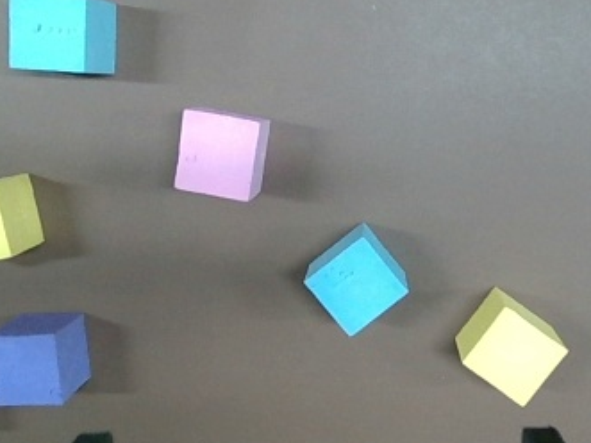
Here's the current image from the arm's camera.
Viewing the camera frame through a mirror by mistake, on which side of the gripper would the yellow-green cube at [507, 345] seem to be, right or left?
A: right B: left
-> B
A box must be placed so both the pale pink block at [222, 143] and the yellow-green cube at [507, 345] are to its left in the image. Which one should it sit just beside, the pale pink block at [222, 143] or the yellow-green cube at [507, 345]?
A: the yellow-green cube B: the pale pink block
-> A
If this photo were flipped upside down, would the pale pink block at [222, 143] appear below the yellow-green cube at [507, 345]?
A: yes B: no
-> A
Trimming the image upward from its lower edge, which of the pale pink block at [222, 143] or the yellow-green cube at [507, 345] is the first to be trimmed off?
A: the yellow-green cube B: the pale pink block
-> A
